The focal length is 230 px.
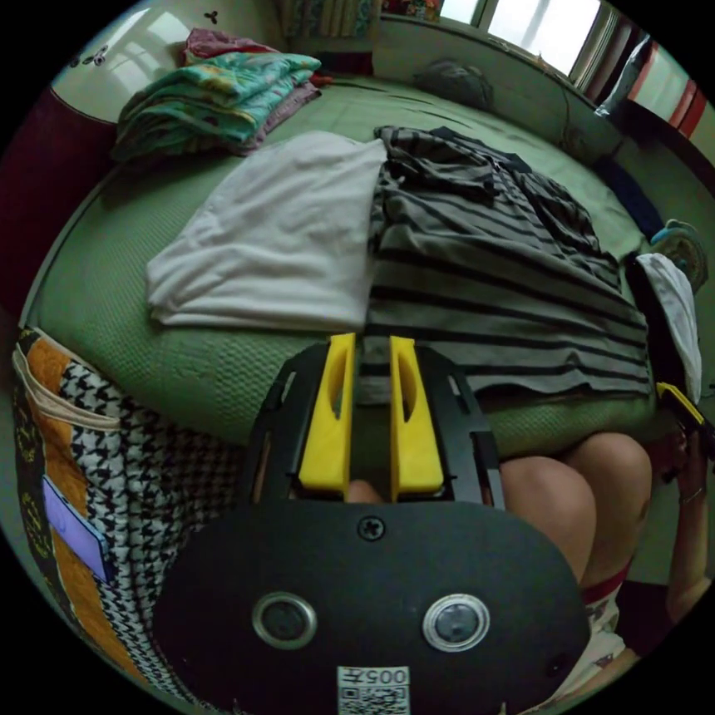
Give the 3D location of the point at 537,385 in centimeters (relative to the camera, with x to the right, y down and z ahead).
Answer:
(25.9, 4.2, 27.4)

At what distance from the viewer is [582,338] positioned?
0.291 meters

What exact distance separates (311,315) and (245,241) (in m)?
0.154

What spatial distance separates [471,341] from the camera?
0.284m

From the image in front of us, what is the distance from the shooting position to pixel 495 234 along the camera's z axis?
32.2 cm

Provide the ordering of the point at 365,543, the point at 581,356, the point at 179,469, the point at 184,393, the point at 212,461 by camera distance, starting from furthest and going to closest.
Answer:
the point at 212,461
the point at 179,469
the point at 581,356
the point at 184,393
the point at 365,543

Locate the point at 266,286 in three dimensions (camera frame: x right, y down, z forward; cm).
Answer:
(-11.4, -8.7, 27.1)

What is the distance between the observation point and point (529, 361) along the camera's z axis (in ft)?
0.927

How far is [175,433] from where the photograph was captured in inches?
13.02

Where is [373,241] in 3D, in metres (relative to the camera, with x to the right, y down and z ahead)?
(0.019, -0.150, 0.280)

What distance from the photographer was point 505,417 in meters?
0.267

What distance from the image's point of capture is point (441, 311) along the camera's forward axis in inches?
11.32

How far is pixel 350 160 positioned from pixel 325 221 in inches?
6.68

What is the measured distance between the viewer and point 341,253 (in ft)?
0.959

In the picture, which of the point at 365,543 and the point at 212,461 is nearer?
the point at 365,543

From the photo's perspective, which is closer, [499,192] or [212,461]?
[499,192]

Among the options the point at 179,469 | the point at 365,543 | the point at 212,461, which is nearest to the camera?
the point at 365,543

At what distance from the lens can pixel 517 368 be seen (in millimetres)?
279

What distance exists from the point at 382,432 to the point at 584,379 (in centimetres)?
33.6

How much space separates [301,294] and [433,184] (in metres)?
0.300

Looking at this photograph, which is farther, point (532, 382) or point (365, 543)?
point (532, 382)

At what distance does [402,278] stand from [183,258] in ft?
0.949

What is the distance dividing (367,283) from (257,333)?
0.486 ft
